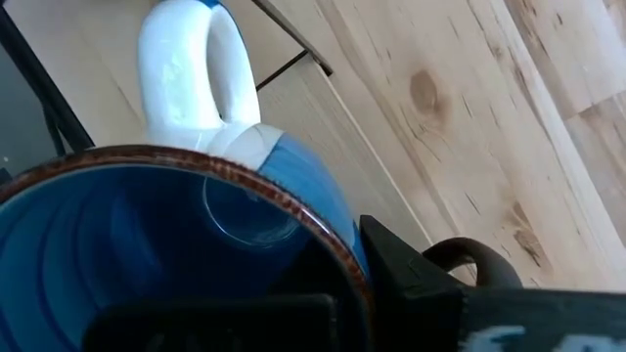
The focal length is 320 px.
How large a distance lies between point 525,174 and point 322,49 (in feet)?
0.53

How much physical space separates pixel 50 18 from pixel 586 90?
391 millimetres

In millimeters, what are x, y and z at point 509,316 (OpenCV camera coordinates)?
(22, 16, 36)

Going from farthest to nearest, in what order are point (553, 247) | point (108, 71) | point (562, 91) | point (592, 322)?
1. point (108, 71)
2. point (553, 247)
3. point (562, 91)
4. point (592, 322)

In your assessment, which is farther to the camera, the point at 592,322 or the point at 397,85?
the point at 397,85

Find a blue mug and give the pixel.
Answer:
[148,225]

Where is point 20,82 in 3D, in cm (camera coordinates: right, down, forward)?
(-25.5, -8.0, 27.0)

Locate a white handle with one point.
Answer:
(191,68)

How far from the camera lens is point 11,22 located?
0.26 m

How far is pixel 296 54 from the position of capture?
0.730 feet

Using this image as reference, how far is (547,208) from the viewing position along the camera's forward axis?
215 mm

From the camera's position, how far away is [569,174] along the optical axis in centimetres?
20.8

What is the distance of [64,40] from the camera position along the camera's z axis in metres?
0.25

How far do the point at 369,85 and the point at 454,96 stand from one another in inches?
2.23

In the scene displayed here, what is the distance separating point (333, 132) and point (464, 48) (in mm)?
103

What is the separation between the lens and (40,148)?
27.9cm

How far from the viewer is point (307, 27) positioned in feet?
0.71

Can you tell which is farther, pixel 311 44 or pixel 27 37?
pixel 27 37

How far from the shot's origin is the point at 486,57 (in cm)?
20.2
